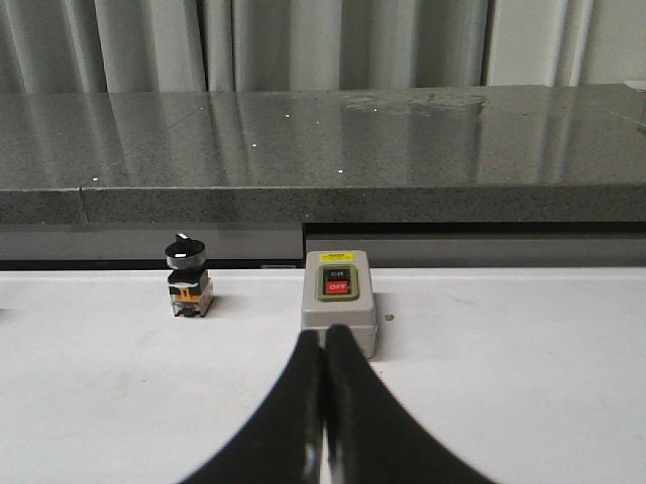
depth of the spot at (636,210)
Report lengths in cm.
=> around 49.0 cm
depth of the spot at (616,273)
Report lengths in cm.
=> around 51.6 cm
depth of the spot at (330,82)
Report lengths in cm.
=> around 109.0 cm
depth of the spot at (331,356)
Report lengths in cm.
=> around 9.6 cm
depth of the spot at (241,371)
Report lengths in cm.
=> around 39.3 cm
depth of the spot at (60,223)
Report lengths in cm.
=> around 51.7 cm
